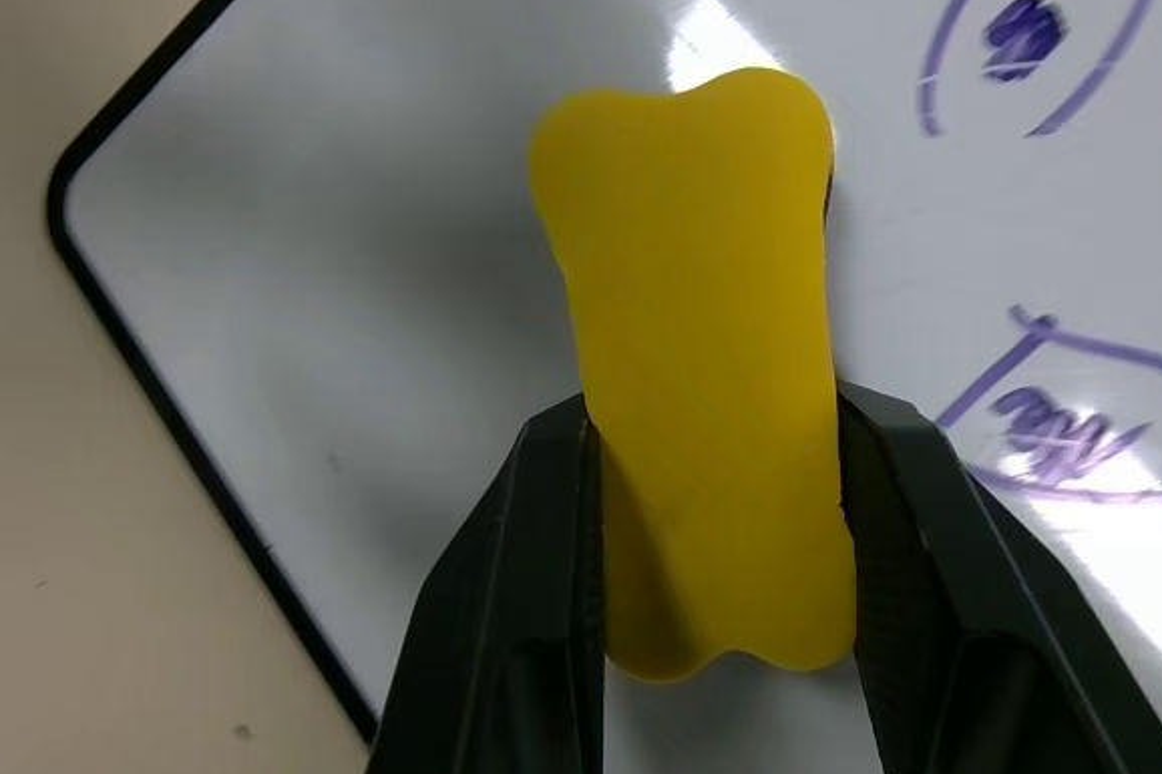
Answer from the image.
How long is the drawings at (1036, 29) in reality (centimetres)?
~1.2 centimetres
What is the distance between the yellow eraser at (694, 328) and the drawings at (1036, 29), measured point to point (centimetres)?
~6.0 centimetres
